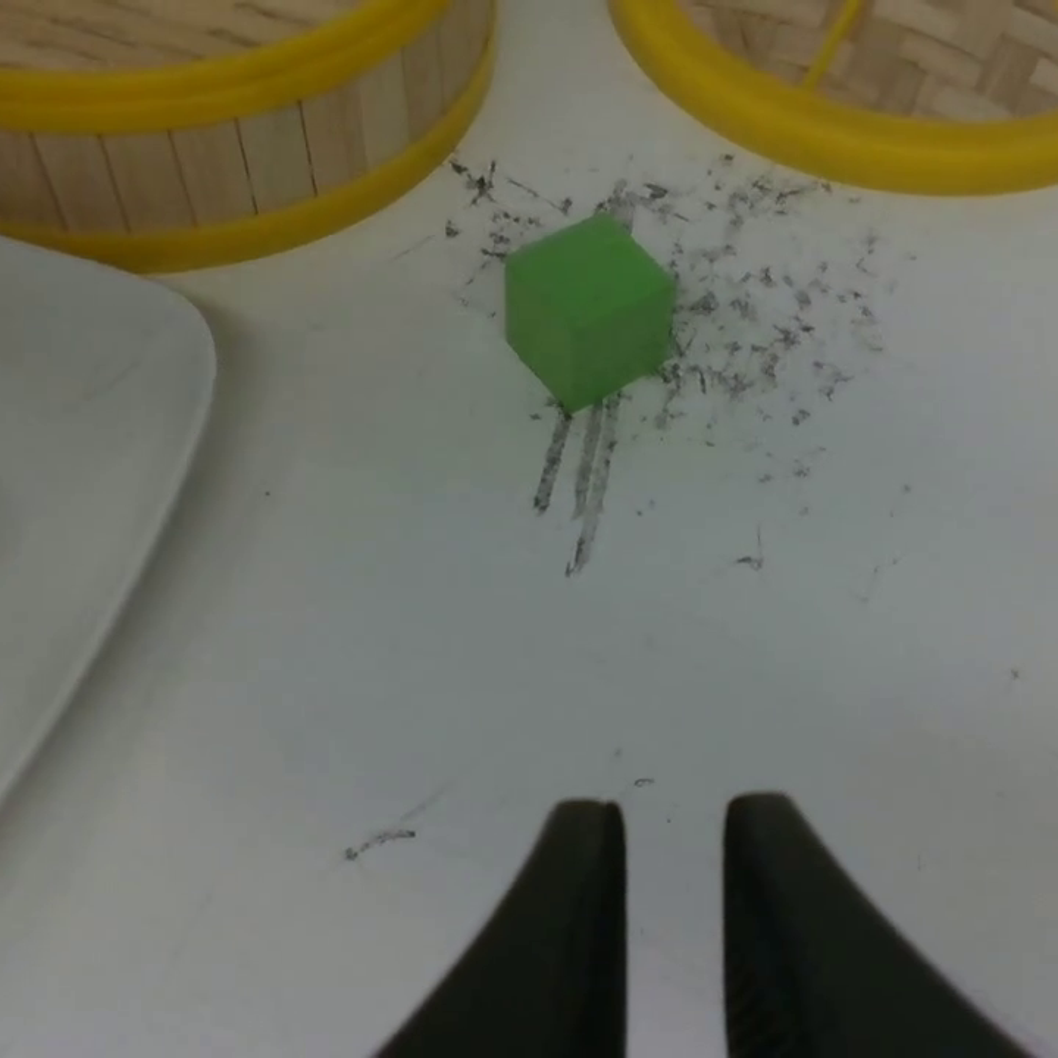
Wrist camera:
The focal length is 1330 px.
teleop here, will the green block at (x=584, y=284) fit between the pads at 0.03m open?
no
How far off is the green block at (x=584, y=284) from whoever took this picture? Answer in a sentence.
Looking through the camera, the green block at (x=584, y=284) is about 35.6cm away.
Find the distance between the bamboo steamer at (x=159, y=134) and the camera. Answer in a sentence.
Looking through the camera, the bamboo steamer at (x=159, y=134) is about 35.7cm away.
